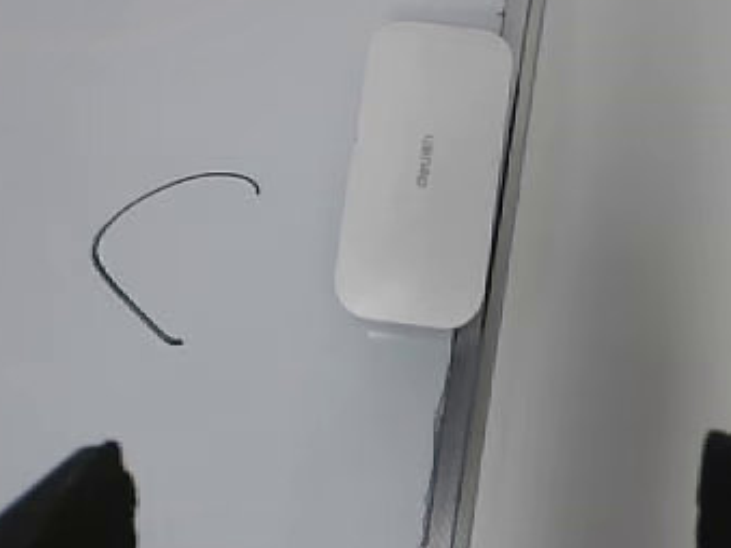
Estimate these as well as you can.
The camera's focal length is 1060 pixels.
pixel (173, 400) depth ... 18 inches.
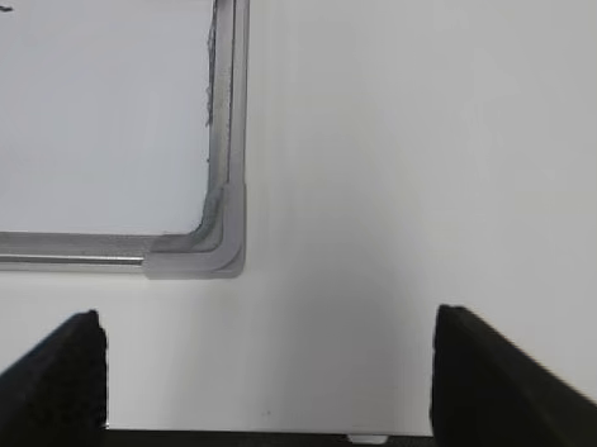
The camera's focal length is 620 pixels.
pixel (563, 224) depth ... 12 inches.
